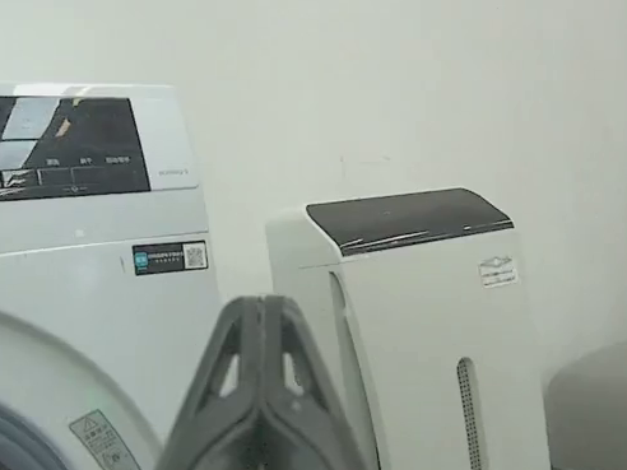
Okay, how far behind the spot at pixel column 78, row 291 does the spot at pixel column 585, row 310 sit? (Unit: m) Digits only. 1.14
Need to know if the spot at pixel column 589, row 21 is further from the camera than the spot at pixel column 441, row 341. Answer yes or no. Yes.
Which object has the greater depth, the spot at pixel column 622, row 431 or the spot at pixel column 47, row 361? spot at pixel column 622, row 431
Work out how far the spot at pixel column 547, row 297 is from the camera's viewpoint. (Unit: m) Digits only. 1.51
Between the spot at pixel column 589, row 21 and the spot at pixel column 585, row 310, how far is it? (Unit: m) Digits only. 0.75
